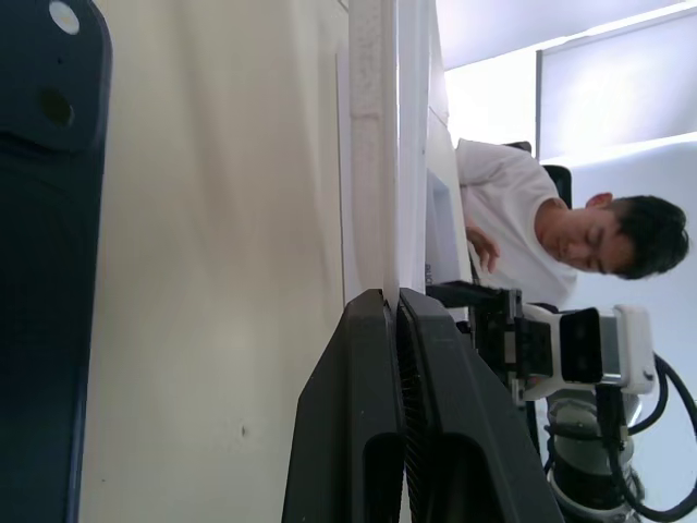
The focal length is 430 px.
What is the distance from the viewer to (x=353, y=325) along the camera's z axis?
77 millimetres

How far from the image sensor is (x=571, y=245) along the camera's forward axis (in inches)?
36.04

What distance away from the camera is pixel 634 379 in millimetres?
225

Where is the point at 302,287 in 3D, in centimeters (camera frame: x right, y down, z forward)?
(-2.4, 1.2, 21.5)

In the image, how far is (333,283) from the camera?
0.247 m

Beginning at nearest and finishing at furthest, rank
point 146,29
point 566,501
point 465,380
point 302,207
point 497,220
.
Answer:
point 465,380
point 146,29
point 302,207
point 566,501
point 497,220

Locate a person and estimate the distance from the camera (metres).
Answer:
(543, 234), 0.946 metres

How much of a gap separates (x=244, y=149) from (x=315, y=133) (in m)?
0.072

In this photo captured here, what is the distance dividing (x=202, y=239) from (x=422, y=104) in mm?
94

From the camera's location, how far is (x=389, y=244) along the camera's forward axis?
0.089 meters

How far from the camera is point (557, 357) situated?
25.6 centimetres

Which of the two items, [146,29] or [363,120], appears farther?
[146,29]

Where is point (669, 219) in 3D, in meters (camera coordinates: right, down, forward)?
(0.638, -0.086, 0.843)

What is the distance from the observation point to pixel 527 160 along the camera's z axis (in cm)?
98.1

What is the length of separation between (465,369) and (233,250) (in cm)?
12.5

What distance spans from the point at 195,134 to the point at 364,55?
92mm

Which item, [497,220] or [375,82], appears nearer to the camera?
[375,82]

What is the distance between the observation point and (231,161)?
0.178 metres
